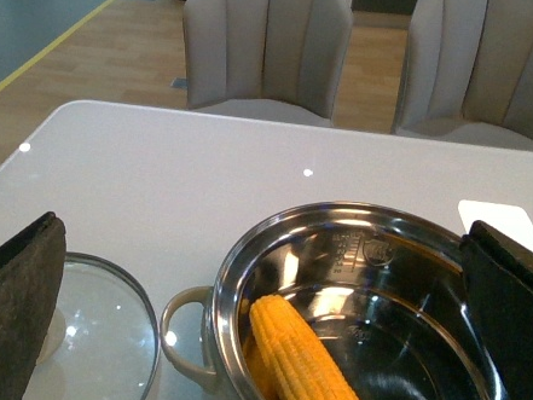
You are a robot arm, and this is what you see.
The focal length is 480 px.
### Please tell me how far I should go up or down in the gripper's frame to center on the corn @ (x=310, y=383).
Down by 218 millimetres.

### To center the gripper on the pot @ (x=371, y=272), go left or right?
Right.

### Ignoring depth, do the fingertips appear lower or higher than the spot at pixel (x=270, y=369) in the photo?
Higher.

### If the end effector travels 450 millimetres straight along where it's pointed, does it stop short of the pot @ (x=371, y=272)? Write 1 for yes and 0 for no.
0

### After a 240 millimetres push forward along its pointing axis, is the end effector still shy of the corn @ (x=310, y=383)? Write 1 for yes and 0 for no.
0

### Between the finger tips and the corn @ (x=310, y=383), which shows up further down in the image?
The corn @ (x=310, y=383).

